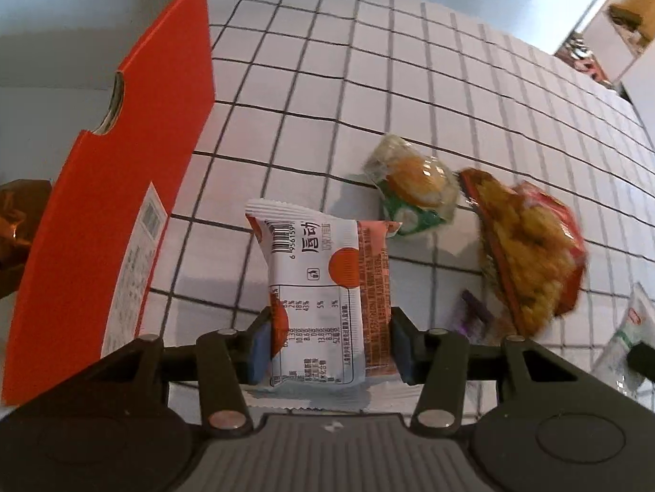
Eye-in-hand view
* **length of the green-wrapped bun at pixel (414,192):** 6.2 centimetres
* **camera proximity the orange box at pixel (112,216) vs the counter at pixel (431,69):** The orange box
